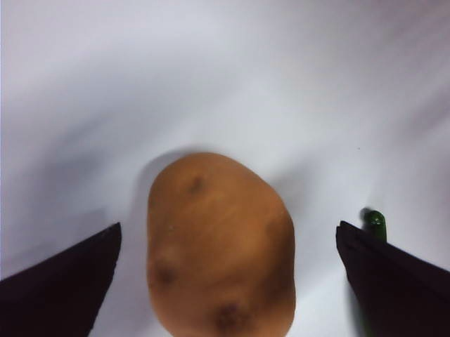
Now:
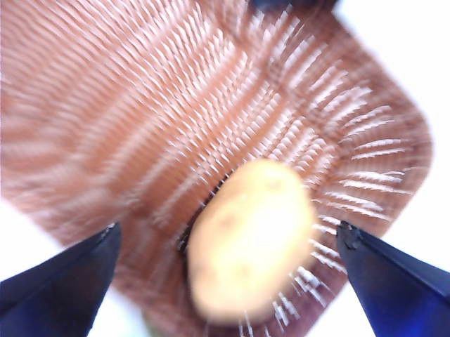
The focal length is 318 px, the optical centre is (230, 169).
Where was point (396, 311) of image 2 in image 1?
on the gripper
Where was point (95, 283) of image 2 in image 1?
on the gripper
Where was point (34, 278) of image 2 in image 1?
on the gripper
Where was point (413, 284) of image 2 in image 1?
on the gripper
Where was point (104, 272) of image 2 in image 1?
on the gripper
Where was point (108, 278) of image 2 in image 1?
on the gripper
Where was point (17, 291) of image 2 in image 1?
on the gripper
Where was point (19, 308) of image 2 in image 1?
on the gripper
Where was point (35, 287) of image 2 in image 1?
on the gripper
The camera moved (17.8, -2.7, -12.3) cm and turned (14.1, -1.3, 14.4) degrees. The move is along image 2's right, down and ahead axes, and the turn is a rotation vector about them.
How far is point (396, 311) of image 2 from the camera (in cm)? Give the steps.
In image 1: it moves with the camera, so can't triangulate
Depth by eye ≈ 7.2 cm
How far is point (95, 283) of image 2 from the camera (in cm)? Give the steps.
In image 1: it moves with the camera, so can't triangulate
Depth by eye ≈ 8.3 cm
